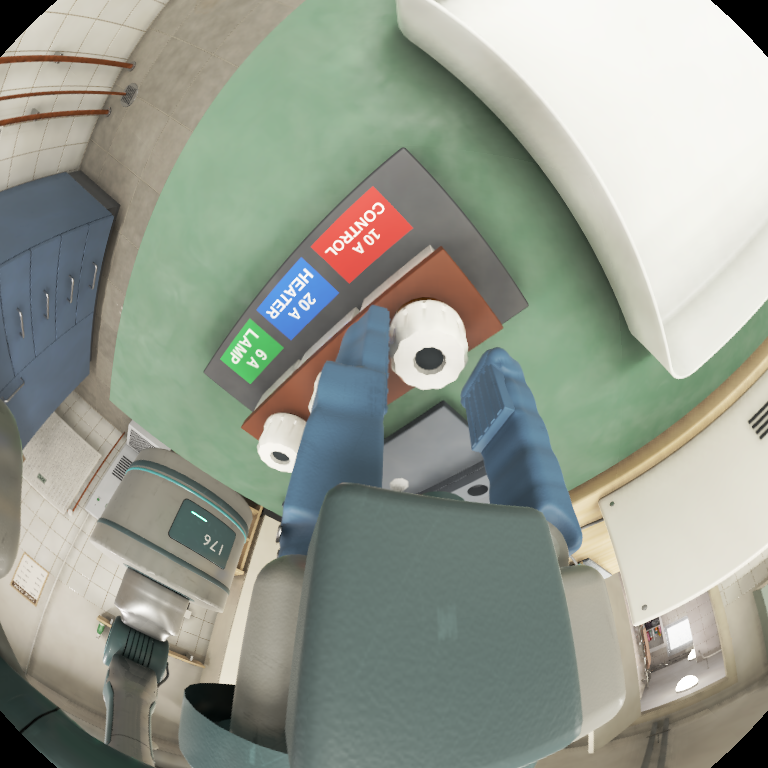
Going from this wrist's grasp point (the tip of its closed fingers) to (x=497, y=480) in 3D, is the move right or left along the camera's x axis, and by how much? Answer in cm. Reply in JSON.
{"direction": "right", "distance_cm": 4.5}

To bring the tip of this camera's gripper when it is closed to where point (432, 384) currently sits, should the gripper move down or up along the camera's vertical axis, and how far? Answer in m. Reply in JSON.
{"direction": "down", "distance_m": 0.023}

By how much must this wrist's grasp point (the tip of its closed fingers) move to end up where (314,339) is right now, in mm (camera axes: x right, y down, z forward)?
(-51, -11, 74)

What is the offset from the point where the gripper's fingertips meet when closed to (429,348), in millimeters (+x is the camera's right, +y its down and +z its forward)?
(22, 6, -9)

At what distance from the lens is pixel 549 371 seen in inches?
9.75

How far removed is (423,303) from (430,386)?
0.041 m

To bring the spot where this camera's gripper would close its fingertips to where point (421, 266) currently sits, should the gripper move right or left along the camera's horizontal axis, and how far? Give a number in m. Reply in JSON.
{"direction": "right", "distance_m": 0.020}

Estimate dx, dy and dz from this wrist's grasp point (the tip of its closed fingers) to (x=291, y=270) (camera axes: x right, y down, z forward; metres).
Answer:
(-0.062, -0.054, 0.041)

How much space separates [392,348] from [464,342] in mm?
34

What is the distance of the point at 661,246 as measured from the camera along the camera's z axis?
0.517ft

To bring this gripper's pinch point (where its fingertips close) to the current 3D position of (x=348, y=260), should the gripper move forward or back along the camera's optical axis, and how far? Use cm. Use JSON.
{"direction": "forward", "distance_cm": 3.6}

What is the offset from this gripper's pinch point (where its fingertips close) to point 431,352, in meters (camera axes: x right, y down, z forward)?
(0.023, 0.008, -0.008)

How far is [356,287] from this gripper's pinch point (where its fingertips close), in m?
0.066

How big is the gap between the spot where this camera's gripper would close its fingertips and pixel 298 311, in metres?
0.090

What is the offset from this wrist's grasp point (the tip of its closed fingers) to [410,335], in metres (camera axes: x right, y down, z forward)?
(0.013, 0.001, -0.016)

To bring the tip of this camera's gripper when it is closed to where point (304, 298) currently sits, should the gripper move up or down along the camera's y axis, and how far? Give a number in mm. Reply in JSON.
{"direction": "up", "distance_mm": 37}

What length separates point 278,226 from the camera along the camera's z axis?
0.190m

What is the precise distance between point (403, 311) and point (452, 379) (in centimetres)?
4.2

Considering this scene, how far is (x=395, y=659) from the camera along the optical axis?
19mm

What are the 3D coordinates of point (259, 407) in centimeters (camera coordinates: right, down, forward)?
(-9.6, 1.8, 22.0)
